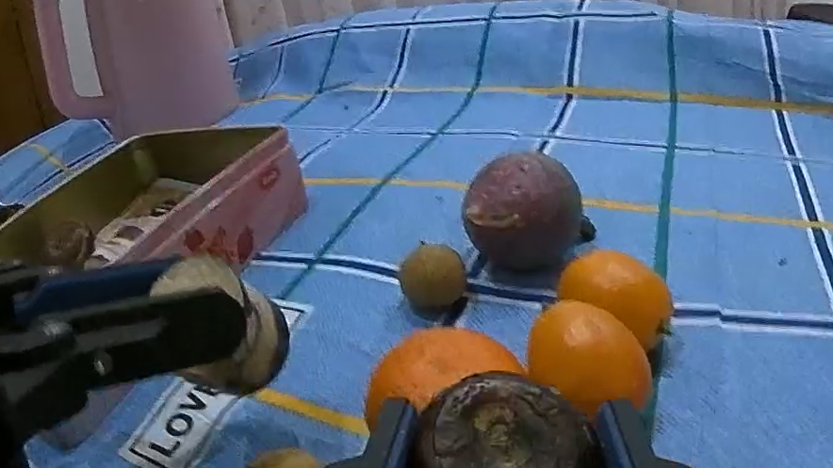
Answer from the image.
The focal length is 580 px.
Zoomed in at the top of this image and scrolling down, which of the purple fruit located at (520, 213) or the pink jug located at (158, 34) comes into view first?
the pink jug

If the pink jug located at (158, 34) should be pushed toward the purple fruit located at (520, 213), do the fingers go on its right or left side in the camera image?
left

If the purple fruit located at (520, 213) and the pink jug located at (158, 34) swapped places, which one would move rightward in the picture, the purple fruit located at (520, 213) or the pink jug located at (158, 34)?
the pink jug

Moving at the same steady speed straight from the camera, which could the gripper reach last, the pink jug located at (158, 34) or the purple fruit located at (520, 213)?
the pink jug

